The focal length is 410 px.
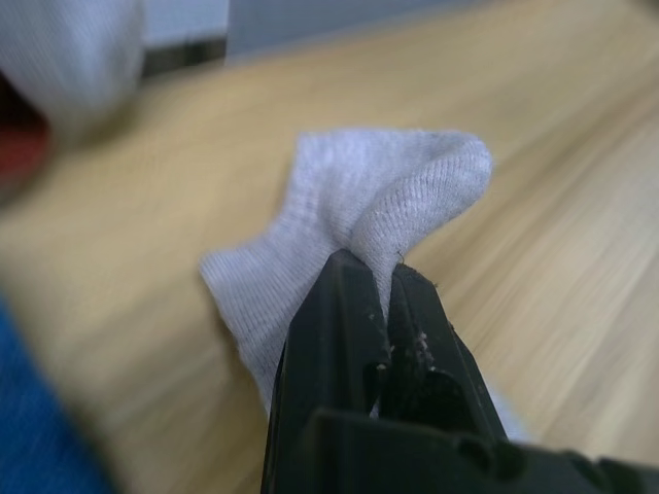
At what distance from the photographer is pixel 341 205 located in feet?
0.39

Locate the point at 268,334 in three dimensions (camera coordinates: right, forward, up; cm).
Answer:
(-1.4, 9.8, -2.1)

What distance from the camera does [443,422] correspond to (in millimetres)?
64

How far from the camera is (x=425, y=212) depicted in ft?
0.29

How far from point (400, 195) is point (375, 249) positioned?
0.01m

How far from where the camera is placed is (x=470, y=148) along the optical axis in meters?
0.10

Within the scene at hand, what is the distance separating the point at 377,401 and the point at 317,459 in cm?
1.9

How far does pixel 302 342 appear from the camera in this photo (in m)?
0.07

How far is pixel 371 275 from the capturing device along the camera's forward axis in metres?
0.08

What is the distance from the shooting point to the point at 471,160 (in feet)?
0.32

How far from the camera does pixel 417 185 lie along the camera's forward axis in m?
0.09

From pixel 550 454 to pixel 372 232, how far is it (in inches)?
1.93

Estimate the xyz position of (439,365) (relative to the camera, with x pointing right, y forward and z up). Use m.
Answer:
(0.017, 0.063, -0.018)

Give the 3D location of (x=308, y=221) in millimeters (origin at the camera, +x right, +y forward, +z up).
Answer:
(-6, 120, 8)

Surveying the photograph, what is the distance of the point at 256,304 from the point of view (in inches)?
4.06
